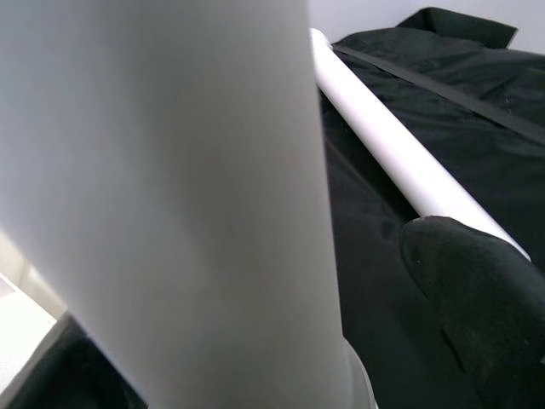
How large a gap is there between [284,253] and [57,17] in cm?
4.8

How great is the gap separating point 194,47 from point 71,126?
2.2 cm

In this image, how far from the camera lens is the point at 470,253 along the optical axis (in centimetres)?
7.1

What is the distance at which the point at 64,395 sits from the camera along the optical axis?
5.6 centimetres

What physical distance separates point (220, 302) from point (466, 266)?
0.050 meters

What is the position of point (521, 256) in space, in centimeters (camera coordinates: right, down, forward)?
(4.9, 1.1, 6.8)

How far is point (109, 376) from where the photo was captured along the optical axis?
0.204ft

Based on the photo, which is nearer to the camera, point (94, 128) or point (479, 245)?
point (94, 128)

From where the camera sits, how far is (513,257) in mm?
67

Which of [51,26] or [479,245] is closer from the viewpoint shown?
[51,26]

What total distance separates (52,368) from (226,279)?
0.102 ft

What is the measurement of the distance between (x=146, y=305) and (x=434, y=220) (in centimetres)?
7.3

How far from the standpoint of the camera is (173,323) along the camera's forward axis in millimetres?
61

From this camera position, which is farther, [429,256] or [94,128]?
[429,256]

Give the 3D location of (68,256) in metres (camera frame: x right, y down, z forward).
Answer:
(-0.035, 0.010, 0.060)

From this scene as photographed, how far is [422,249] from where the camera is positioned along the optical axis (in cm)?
8.4

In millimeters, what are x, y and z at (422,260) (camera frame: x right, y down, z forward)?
(36, 14, 83)

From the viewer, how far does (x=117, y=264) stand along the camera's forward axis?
0.188 ft

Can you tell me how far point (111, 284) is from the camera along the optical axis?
59 mm

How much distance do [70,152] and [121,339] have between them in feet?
0.112

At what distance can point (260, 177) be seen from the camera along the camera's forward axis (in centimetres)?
5.4
